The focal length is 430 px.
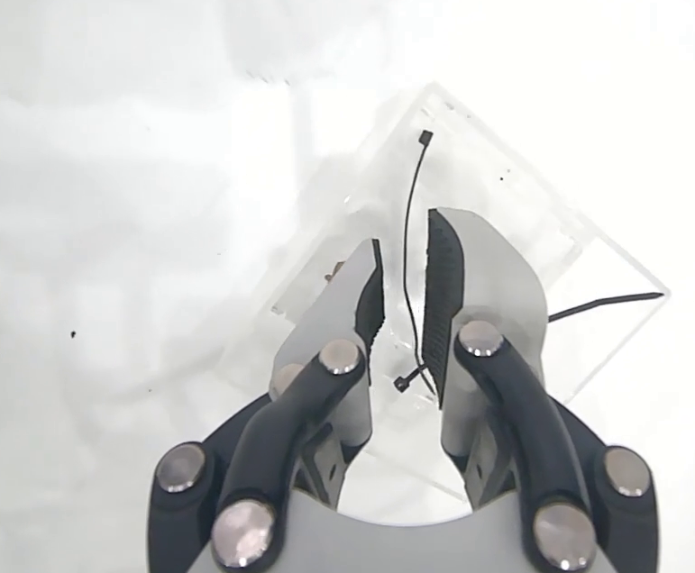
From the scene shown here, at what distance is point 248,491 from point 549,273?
0.132 m

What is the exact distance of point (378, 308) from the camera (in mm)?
111

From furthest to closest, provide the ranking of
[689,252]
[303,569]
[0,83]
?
[689,252] > [0,83] > [303,569]

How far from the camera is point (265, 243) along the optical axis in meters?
0.156

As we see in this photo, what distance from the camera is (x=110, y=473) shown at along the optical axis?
19.9 cm

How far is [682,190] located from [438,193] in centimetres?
9.7

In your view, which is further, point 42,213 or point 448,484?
point 448,484

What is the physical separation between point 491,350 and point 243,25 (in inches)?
4.50

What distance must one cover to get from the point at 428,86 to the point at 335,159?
0.039m

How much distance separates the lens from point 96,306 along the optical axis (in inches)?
6.53

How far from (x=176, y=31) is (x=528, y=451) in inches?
5.45

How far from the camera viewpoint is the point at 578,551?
0.059 meters

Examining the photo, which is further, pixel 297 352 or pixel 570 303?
pixel 570 303

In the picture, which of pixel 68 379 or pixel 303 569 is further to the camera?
pixel 68 379

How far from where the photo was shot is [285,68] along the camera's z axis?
13.1cm

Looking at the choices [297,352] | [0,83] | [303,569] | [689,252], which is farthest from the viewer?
[689,252]

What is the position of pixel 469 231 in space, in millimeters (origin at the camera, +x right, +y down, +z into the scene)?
(29, -13, 106)

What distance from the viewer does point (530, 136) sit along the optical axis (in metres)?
0.139

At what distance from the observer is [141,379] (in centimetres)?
17.9

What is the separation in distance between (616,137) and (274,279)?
0.132 m

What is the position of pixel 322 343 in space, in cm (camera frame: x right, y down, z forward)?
(-0.5, 1.2, 9.5)

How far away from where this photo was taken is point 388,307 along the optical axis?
168 millimetres

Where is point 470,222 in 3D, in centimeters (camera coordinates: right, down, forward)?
(3.0, -1.5, 10.9)
